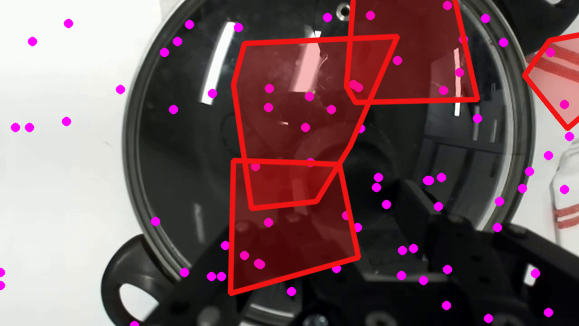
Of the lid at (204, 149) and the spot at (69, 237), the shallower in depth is the lid at (204, 149).
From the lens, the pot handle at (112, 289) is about 0.238 m away.
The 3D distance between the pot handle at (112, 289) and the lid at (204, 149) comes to 0.124 m.
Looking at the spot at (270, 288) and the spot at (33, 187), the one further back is the spot at (33, 187).
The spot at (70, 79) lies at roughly 0.298 m from the camera.
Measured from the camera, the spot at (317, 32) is 0.197 m away.
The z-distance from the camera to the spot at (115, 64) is 0.297 m.
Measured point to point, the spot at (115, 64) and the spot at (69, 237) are 0.180 m apart.
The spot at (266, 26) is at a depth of 0.196 m.
